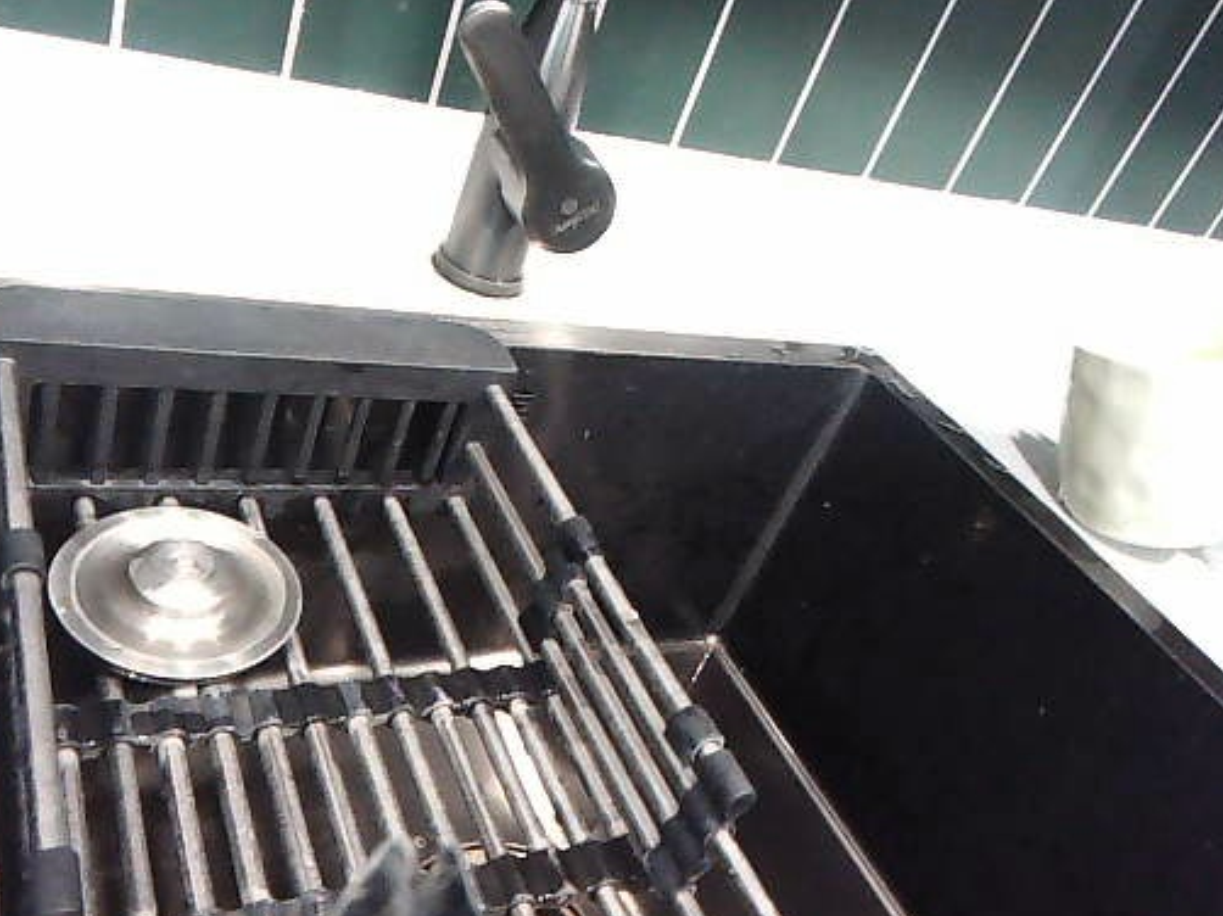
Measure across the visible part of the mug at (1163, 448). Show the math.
Actual size ≈ 11.9 cm
Edges: (1150, 547), (1180, 325)
Size in pixels = √((1180 - 1150)² + (547 - 325)²) = 224 px
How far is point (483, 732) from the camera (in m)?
0.404
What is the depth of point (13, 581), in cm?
31.1
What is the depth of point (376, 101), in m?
0.556
